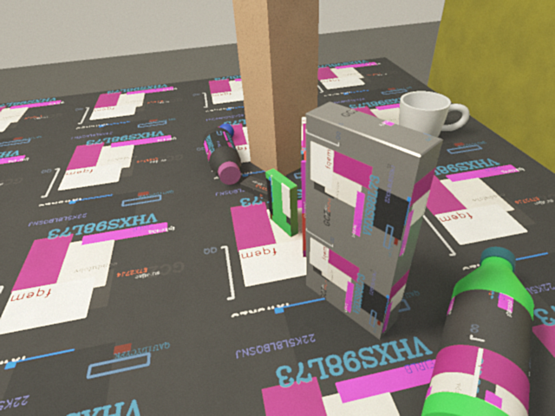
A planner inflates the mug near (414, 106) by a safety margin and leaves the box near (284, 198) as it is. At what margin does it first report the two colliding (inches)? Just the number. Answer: 10.8
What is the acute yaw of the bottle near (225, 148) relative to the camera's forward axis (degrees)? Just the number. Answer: 14
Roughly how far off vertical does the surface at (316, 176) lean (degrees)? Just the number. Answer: 0
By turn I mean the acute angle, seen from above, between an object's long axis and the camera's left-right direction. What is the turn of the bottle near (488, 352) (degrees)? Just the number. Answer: 60
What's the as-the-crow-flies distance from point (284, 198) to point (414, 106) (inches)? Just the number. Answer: 13.8
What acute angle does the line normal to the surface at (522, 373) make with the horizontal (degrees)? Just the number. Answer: 46
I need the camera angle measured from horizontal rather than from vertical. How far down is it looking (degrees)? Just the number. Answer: 39
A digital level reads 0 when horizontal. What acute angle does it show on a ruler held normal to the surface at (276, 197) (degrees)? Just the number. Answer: 0
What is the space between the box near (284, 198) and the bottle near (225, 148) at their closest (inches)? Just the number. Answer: 3.3
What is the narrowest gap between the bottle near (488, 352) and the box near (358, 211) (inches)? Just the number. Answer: 1.5
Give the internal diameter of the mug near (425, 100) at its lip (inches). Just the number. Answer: 2.7
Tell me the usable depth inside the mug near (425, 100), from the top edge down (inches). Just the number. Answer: 2.3
